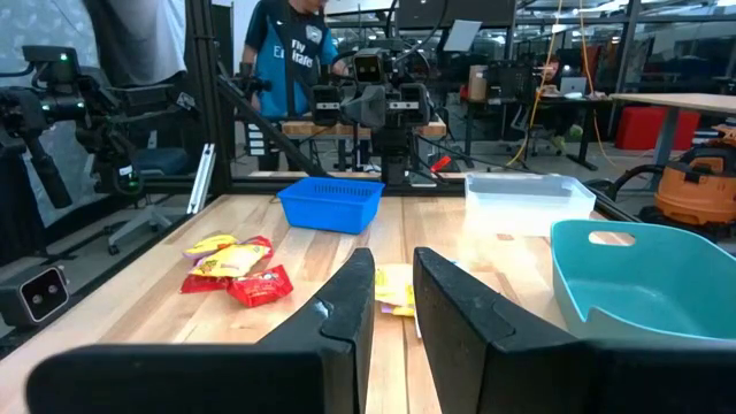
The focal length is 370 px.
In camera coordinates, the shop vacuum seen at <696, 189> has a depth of 252 centimetres.
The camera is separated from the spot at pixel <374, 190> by 65 centimetres.
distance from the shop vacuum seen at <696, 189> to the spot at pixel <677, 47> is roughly 210 centimetres
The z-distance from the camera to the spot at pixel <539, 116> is 399 centimetres.
